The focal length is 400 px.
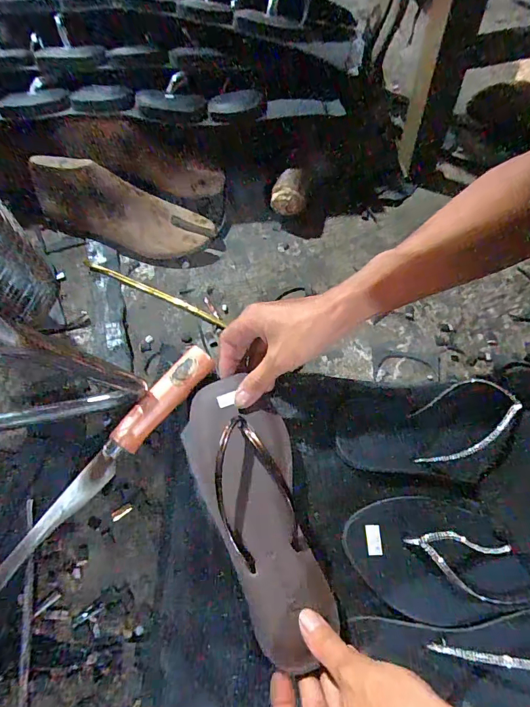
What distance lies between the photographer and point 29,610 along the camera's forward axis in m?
0.341

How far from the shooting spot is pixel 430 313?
0.493 meters

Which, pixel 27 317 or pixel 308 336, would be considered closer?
pixel 308 336

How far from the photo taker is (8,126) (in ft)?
1.550

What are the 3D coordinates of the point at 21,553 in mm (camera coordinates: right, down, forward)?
(-221, 182, 360)

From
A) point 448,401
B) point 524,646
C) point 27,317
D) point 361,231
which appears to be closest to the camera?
point 524,646

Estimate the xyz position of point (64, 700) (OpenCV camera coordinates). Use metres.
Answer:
(-0.159, 0.275, 0.314)

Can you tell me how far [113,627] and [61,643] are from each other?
43mm

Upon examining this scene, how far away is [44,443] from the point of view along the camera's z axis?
15.55 inches

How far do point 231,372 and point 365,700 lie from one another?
0.268 meters

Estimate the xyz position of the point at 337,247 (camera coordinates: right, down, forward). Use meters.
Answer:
(0.099, -0.145, 0.541)

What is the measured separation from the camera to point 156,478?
0.384 metres

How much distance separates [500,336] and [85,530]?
1.651ft

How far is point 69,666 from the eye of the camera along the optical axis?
0.324 m

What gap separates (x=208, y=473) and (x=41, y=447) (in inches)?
6.77

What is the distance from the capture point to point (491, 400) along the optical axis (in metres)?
0.413

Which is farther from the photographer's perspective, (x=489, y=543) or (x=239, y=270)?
(x=239, y=270)

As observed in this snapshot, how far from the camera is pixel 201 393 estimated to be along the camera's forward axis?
396 mm

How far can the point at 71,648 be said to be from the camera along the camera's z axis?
330 mm

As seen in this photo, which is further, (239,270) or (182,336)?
(239,270)

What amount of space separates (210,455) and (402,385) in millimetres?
229

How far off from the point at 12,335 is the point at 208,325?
0.230 meters

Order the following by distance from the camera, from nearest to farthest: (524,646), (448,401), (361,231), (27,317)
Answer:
1. (524,646)
2. (448,401)
3. (27,317)
4. (361,231)
